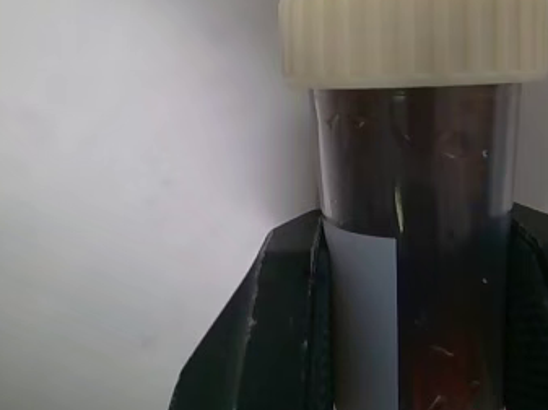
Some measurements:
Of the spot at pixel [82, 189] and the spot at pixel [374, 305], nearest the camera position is the spot at pixel [374, 305].
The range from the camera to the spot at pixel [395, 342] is 3.0in.
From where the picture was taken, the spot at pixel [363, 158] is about 2.9in away.
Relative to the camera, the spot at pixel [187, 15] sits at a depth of 3.9in.
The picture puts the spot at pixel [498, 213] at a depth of 3.0in.
